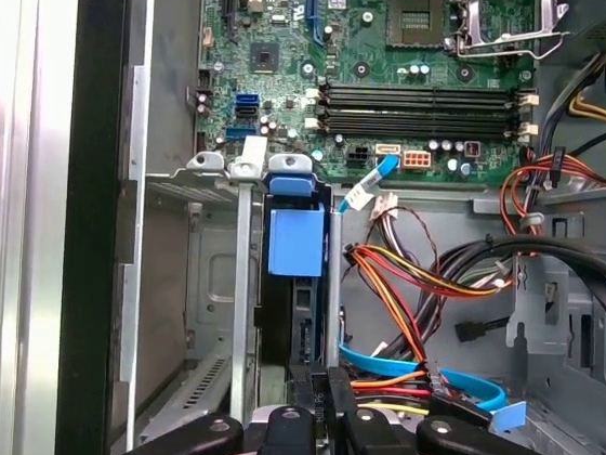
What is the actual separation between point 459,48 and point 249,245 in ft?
0.770

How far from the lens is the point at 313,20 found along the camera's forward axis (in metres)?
0.310

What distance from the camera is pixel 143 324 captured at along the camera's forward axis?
22.3cm

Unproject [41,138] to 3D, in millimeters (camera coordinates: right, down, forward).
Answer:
(-209, -71, 333)

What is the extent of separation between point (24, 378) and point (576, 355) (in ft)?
1.375

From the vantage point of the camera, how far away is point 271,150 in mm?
312

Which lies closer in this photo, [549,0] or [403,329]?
[403,329]

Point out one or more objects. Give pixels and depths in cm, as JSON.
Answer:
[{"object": "disk", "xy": [298, 281], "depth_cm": 17.5}]

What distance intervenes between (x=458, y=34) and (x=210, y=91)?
0.604 feet

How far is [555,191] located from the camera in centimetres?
27.7

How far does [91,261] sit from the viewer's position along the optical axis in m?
0.154

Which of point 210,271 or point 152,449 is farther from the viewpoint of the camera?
point 210,271

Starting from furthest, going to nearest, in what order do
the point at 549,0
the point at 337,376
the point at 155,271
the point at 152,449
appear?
the point at 549,0 → the point at 155,271 → the point at 337,376 → the point at 152,449

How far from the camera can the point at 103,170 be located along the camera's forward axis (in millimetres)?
155

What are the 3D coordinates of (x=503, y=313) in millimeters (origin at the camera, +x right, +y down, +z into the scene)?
(150, 64, 322)

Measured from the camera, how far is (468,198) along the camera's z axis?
0.320 m

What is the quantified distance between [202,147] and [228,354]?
0.503 feet

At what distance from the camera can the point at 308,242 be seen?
0.559ft
